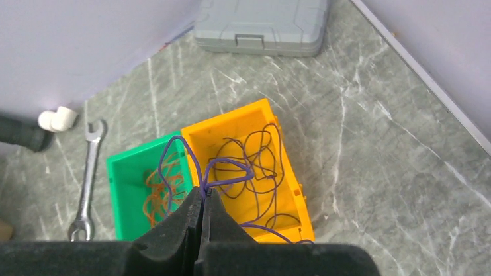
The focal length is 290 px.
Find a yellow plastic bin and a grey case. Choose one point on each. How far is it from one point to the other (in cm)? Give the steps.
Yellow plastic bin: at (242, 122), depth ≈ 38.2 cm
Grey case: at (252, 26), depth ≈ 42.5 cm
Difference in the image plane ≈ 14.8 cm
Depth difference = 42.5 - 38.2 = 4.3 cm
Total distance = √(difference in the image plane² + depth difference²) = √(14.8² + 4.3²) = 15.4 cm
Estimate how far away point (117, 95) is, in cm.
53.6
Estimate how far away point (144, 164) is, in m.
0.430
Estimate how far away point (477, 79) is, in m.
0.339
